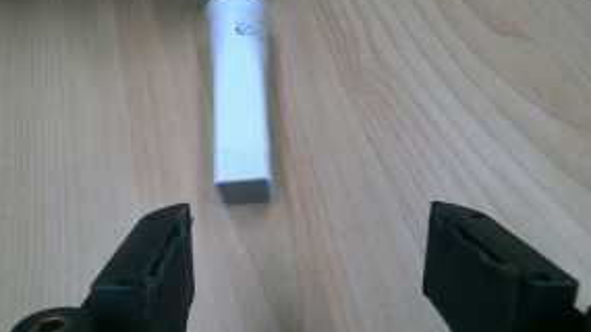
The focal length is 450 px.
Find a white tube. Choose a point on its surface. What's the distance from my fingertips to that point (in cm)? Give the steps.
Where the fingertips would meet: at (306, 237), depth ≈ 11.2 cm
White tube: at (237, 7), depth ≈ 18.0 cm
Forward = object depth - fingertip depth = 18.0 - 11.2 = 6.8 cm
Right of the fingertips ≈ -2.2 cm
Down from the fingertips ≈ -8.7 cm
Straight-line distance = √(forward² + right² + down²) = √(6.8² + (-2.2)² + (-8.7)²) = 11.3 cm
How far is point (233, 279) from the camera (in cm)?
15.3
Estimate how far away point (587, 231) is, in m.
0.152
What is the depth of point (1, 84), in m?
0.202
